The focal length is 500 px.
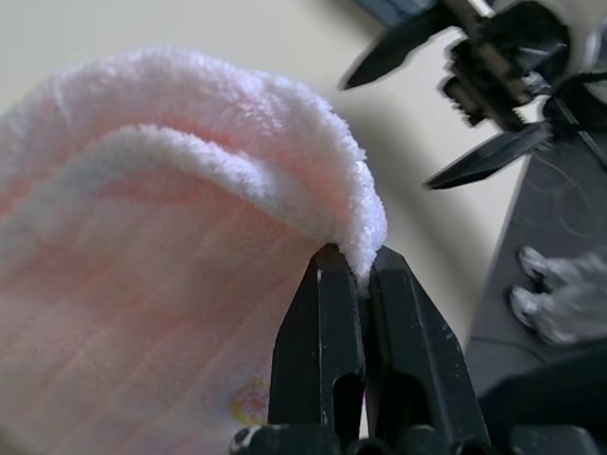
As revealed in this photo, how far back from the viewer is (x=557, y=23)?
28.4 cm

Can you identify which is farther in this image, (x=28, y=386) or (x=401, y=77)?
(x=401, y=77)

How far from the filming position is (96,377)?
15.2 cm

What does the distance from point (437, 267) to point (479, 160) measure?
4.14 inches

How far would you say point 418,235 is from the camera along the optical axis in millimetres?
345

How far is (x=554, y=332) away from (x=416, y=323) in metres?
1.931

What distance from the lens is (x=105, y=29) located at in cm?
27.7

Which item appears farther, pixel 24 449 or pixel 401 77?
pixel 401 77

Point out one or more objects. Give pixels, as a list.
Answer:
- rolled white edging [351, 226]

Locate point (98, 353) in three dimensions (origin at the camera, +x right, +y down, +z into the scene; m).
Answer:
(-0.062, 0.038, 0.152)

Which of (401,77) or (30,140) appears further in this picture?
(401,77)

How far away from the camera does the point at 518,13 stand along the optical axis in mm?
284

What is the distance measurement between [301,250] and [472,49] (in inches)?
8.39

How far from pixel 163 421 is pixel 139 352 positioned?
0.077 ft

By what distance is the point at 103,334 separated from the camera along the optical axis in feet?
0.497

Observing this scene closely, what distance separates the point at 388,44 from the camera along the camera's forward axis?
0.278 meters

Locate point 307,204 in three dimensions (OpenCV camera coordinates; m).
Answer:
(0.001, -0.006, 0.127)

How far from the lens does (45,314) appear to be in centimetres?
15.1
